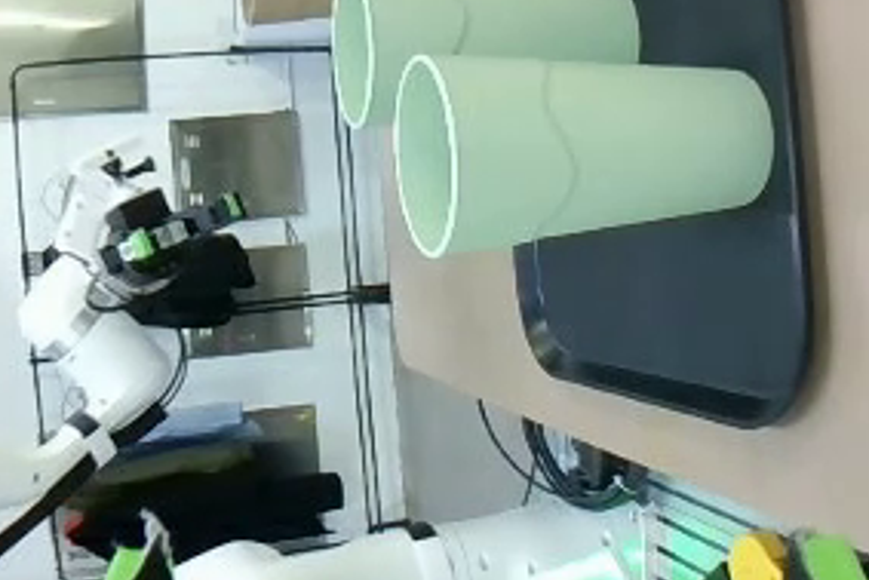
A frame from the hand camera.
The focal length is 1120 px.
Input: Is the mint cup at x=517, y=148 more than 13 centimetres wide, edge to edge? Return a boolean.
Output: false
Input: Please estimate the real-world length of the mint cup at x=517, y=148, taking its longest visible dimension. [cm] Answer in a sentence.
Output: I make the mint cup at x=517, y=148 about 17.2 centimetres.
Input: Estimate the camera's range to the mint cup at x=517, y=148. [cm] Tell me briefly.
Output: 44.5 centimetres or so.
